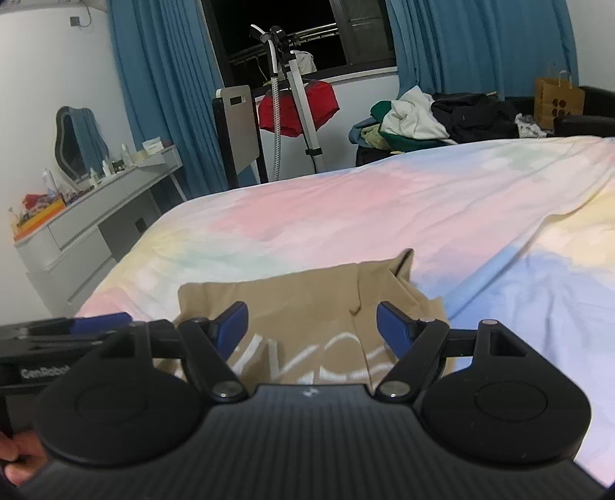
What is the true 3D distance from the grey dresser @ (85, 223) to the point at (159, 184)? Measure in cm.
I get 99.1 cm.

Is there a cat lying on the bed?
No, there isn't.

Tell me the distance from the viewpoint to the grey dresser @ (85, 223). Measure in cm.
I'd estimate 99.2 cm.

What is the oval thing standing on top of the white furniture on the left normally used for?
It is a mirror, used for looking at your reflection.

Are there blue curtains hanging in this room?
Yes, there are.

